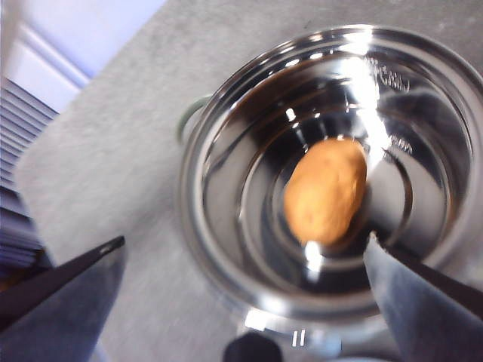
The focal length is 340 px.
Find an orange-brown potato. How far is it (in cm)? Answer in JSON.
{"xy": [326, 186], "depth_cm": 26.9}
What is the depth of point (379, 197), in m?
0.316
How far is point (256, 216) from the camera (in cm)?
34.7
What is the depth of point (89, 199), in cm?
52.6
